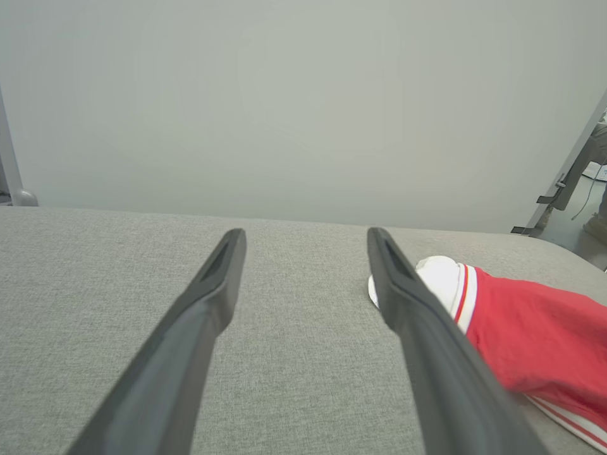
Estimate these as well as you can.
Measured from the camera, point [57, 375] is 20 centimetres away.
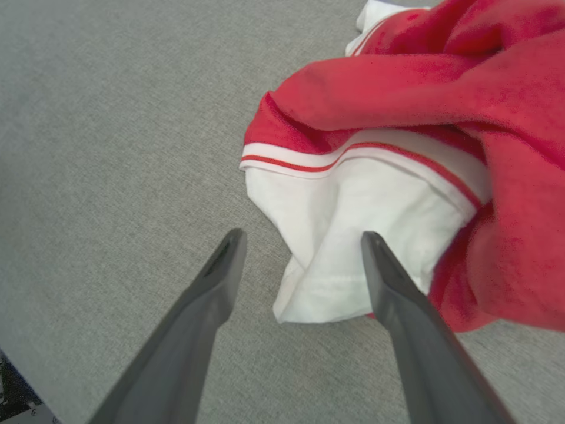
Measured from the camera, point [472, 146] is 10 centimetres away.
